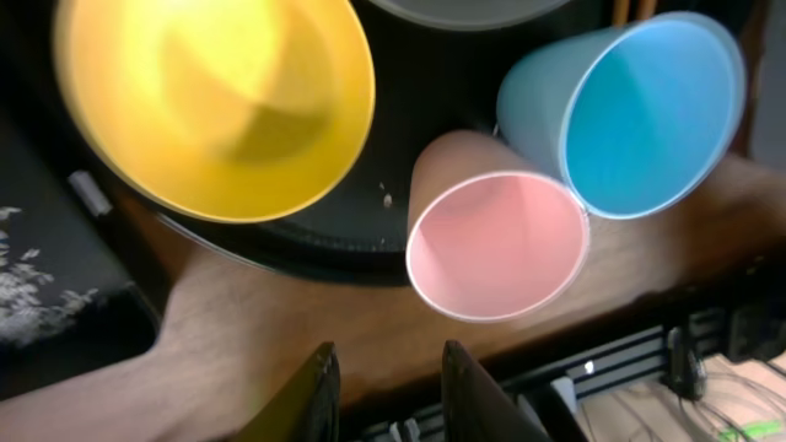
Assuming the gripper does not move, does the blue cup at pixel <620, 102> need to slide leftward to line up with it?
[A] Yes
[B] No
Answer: A
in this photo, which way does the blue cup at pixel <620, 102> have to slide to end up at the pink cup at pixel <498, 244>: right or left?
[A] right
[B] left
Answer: B
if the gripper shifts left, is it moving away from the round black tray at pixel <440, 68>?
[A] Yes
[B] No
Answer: A
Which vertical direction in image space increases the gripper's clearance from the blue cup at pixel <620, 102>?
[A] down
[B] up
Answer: A
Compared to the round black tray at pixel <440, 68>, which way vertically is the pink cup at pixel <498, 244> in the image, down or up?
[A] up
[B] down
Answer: B
